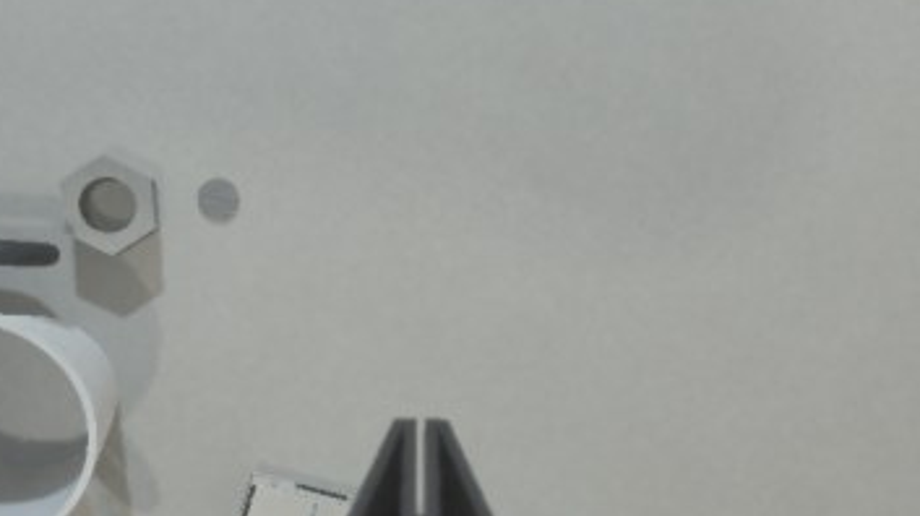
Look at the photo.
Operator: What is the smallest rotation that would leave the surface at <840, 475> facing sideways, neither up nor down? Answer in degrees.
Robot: 90 deg
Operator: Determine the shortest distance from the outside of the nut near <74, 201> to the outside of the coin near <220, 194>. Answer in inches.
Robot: 0.7 in
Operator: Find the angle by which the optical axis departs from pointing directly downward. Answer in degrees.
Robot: 12 deg
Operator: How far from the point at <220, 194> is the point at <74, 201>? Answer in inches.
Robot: 2.5 in
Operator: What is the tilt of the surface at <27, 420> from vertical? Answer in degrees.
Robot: 90 deg
